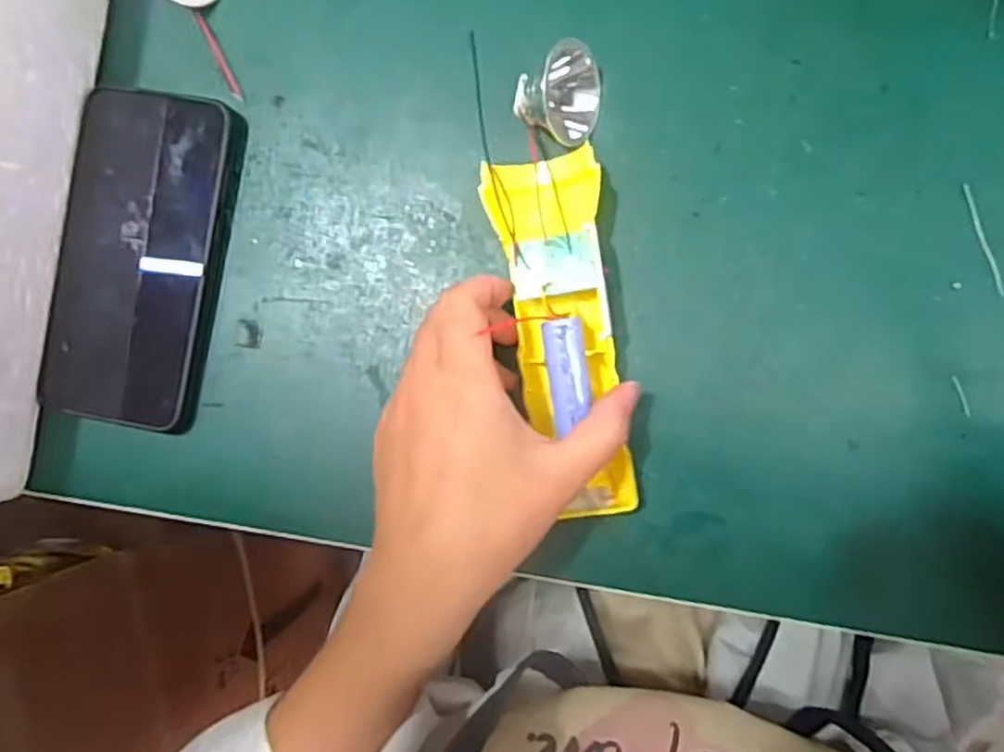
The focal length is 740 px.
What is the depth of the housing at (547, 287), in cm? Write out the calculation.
Edge pixels: (535, 163), (592, 515)
Real span ≈ 15.9 cm
Apparent span = √((592 − 535)² + (515 − 163)²) = 357 px
Distance = focal length × real span ÷ apparent span = 740 × 15.9 ÷ 357 = 33.0 cm
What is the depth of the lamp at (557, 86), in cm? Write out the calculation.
Edge pixels: (567, 38), (567, 149)
Real span ≈ 5.1 cm
Apparent span = 149 − 38 = 111 px
Distance = focal length × real span ÷ apparent span = 740 × 5.1 ÷ 111 = 34.0 cm
